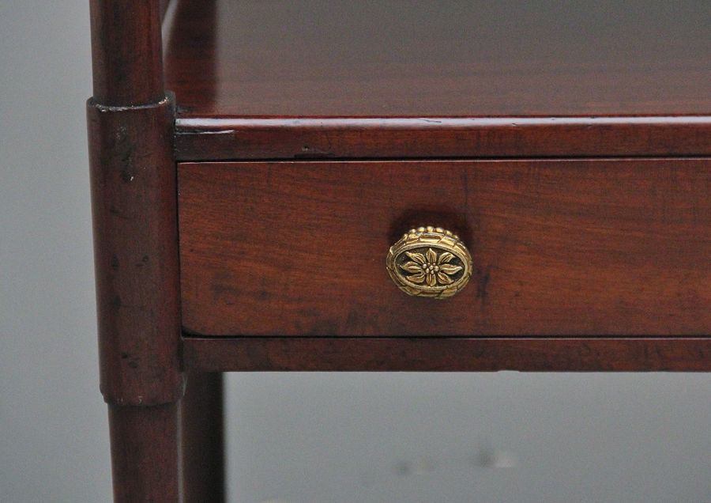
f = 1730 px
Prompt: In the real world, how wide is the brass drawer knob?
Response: 31 millimeters

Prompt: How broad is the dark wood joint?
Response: 30 millimeters

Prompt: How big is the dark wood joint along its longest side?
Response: 110 millimeters

